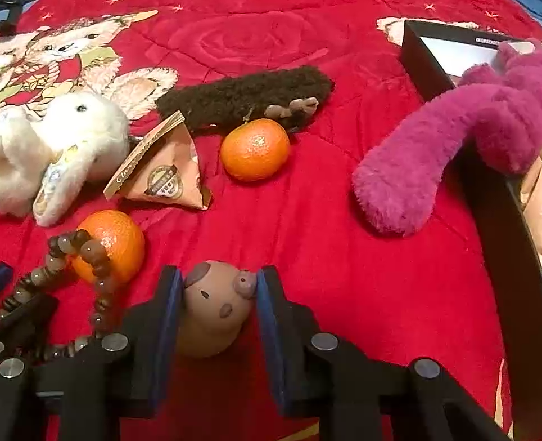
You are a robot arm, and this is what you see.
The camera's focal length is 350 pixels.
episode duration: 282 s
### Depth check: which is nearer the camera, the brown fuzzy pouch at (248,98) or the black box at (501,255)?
Pretty sure it's the black box.

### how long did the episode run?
The episode ran for 282 s.

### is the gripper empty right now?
No, it's holding a rounded tan object between its jaws.

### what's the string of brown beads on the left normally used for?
worn as jewelry

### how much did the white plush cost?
can't tell from the photo

